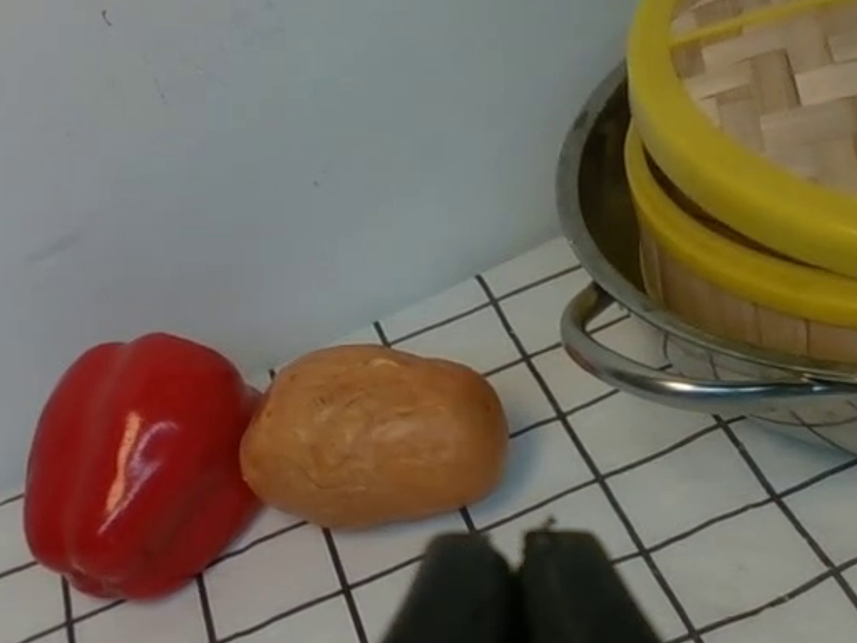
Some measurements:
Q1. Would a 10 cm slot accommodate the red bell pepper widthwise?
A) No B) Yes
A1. B

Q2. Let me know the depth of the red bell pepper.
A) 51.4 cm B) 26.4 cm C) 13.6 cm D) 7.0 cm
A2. A

